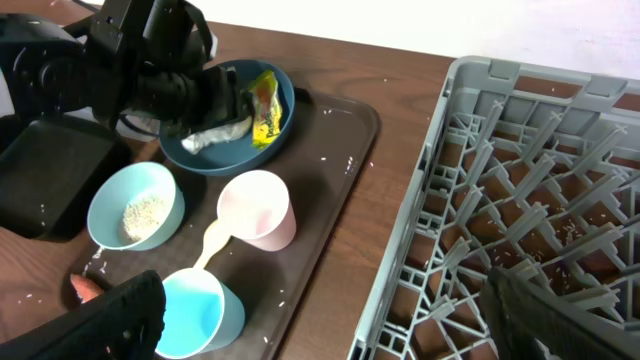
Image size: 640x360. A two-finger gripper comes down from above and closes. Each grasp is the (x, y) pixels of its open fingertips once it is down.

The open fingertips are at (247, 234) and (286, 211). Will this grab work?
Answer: No

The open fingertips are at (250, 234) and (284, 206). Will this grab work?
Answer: No

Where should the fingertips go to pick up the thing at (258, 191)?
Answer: [[235, 245], [297, 196]]

